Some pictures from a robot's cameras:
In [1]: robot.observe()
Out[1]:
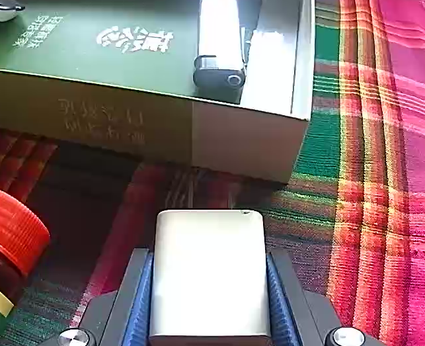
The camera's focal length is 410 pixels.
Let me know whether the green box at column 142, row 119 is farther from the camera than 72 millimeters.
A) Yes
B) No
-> A) Yes
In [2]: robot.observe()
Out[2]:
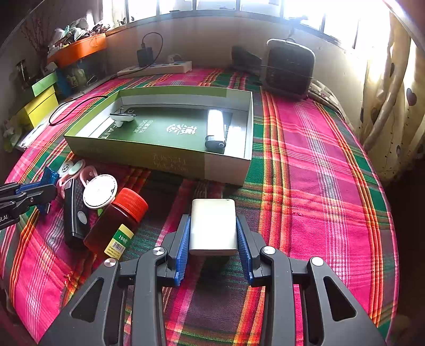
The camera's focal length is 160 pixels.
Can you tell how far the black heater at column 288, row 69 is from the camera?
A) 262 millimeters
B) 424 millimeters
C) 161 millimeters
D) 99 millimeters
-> A) 262 millimeters
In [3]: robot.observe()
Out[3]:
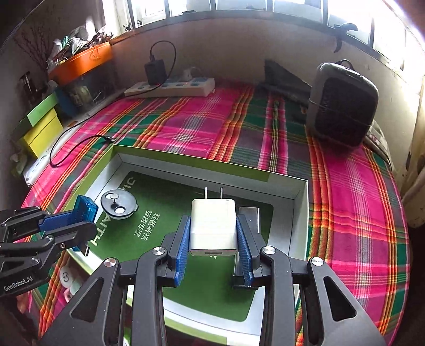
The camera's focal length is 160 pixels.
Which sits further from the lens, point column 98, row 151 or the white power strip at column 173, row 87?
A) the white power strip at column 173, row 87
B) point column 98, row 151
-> A) the white power strip at column 173, row 87
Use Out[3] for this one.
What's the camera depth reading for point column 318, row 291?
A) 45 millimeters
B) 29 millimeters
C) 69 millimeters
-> A) 45 millimeters
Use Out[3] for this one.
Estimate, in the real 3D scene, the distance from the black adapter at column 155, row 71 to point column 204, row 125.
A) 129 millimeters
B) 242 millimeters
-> B) 242 millimeters
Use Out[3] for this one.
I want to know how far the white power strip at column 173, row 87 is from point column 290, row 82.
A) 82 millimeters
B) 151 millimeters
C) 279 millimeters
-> C) 279 millimeters
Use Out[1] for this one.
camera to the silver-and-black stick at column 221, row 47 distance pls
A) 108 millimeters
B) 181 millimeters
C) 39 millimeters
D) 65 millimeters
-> B) 181 millimeters
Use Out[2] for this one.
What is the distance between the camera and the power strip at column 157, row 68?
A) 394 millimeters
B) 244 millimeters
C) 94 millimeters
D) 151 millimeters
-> A) 394 millimeters
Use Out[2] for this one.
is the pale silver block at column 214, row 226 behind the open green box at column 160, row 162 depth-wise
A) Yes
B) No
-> B) No
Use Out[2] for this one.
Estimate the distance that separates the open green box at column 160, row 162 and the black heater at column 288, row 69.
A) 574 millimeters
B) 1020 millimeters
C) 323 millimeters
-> C) 323 millimeters
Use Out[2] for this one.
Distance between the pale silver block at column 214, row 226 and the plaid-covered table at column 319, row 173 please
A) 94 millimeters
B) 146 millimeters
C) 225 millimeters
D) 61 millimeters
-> B) 146 millimeters
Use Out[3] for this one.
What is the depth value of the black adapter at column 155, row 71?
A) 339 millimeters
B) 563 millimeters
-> A) 339 millimeters
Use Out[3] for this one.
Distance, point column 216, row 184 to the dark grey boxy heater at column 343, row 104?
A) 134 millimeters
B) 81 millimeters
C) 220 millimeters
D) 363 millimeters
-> C) 220 millimeters
